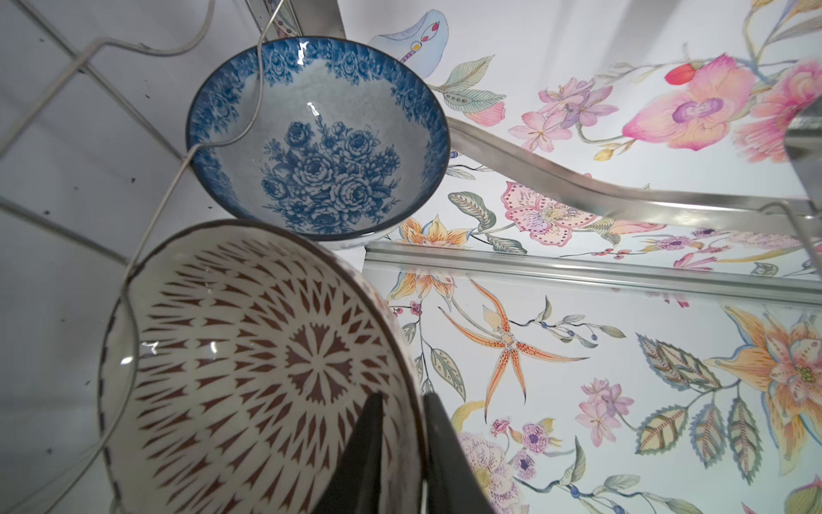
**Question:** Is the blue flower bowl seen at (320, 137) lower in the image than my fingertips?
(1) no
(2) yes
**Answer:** (1)

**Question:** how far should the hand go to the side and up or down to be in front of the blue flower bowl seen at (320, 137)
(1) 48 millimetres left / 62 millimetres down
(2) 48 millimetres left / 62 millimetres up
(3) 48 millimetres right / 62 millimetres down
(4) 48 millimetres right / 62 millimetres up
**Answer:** (2)

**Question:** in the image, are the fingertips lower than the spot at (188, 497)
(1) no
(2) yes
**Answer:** (1)

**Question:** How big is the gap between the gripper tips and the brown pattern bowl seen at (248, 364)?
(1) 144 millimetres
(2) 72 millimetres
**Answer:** (2)

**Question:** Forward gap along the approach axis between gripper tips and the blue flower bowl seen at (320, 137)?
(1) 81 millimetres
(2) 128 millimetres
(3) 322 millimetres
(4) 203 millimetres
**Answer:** (2)

